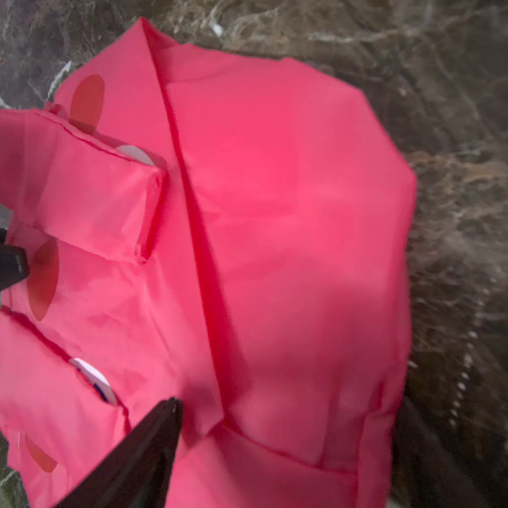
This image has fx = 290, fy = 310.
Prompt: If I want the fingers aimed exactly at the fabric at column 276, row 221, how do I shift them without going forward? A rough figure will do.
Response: 0cm left; 5cm up

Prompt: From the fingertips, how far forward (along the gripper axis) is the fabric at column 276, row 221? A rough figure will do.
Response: ~4cm

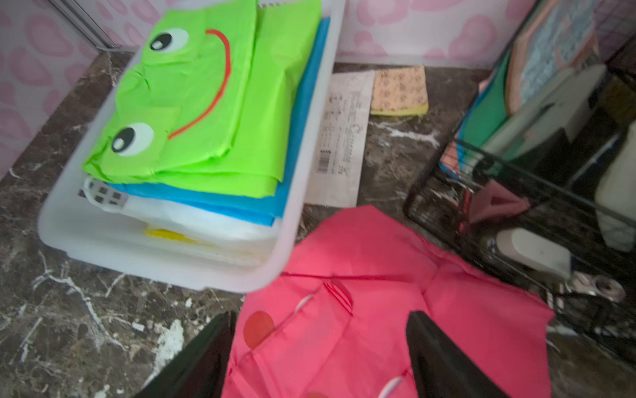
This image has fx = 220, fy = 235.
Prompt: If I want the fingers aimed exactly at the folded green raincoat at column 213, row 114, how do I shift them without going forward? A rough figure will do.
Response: 10cm left; 6cm up

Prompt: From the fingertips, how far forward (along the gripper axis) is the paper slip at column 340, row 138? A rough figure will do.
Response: ~25cm

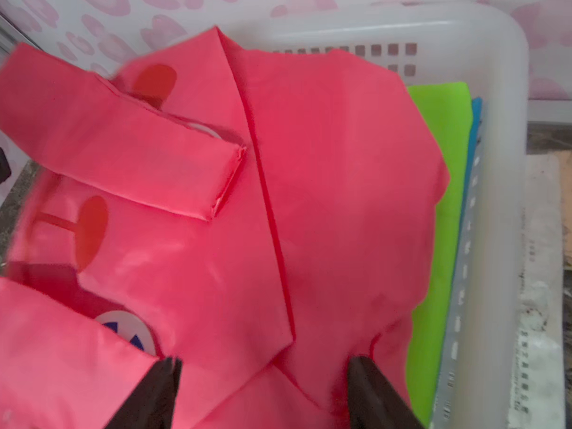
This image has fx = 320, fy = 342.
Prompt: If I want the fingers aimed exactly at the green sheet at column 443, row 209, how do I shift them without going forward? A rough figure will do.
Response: 8cm right; 2cm up

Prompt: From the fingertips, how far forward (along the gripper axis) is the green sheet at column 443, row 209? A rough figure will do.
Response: ~6cm

